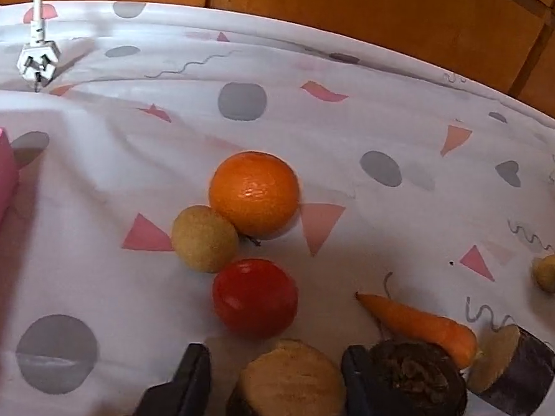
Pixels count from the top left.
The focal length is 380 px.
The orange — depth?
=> 0.152 m
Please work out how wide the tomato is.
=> 0.030 m
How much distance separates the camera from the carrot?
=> 0.151 m
